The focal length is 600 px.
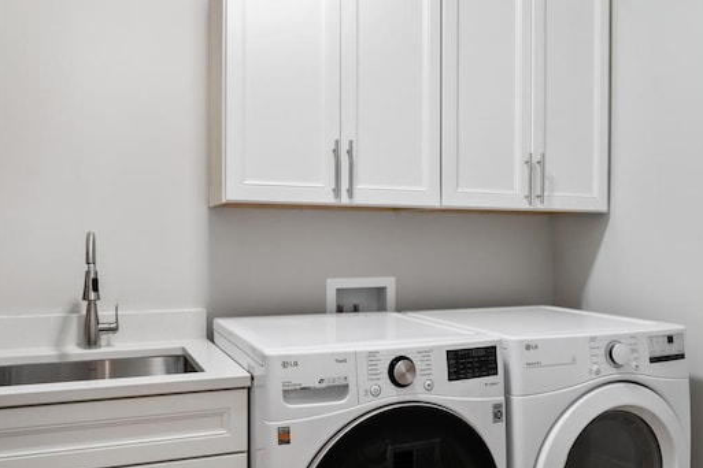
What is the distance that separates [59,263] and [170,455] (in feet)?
2.53

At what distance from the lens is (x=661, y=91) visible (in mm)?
2069

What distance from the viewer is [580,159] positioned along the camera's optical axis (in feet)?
7.26

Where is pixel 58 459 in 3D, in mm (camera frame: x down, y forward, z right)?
(510, 1315, -664)

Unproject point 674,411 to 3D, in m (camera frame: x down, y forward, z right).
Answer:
(0.52, 1.77, 0.94)

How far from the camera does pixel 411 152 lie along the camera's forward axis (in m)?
1.95

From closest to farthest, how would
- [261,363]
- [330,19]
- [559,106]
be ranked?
[261,363], [330,19], [559,106]

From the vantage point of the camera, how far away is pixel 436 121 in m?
1.97

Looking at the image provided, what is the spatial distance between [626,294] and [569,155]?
545 millimetres

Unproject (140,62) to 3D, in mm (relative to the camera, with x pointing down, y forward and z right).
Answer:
(-559, 1930, -687)

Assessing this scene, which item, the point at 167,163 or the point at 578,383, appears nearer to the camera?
the point at 578,383

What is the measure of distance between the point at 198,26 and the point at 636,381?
1.75m

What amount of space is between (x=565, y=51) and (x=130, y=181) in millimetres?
1574

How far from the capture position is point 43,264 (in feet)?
5.95

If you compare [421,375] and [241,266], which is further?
[241,266]

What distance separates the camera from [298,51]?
1.81 meters

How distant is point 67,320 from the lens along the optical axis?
1.83 metres

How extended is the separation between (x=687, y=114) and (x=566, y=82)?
40 centimetres

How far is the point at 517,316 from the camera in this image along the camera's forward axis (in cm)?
210

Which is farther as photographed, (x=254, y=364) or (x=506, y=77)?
(x=506, y=77)

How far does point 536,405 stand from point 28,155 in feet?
5.42

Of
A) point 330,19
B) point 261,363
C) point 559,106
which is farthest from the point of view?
point 559,106

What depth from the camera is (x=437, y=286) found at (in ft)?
7.78
